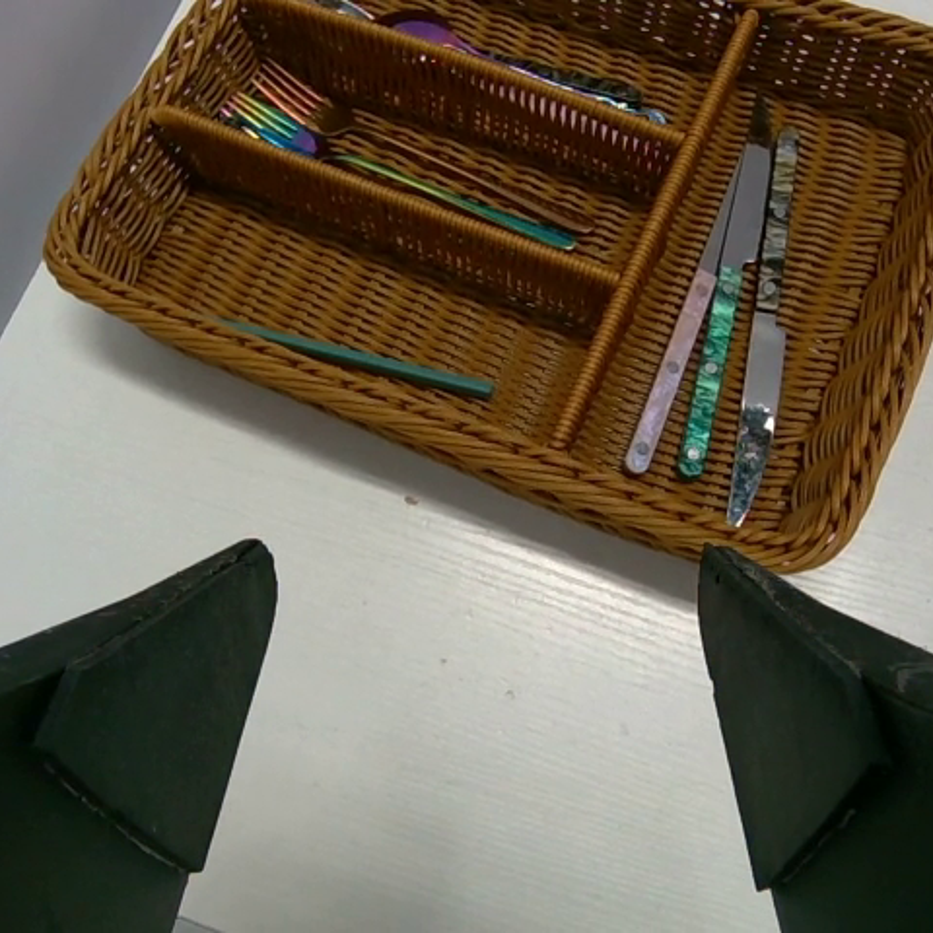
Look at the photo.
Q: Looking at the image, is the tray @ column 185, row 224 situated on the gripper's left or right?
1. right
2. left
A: 2
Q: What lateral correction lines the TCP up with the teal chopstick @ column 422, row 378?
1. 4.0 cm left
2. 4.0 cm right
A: 1
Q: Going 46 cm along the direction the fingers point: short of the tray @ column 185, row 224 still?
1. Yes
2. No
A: 2
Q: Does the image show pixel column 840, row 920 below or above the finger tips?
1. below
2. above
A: 1
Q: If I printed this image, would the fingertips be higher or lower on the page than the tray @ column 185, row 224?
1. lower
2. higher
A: 1
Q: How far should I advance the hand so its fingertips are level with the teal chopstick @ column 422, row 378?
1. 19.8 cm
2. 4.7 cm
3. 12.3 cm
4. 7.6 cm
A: 1
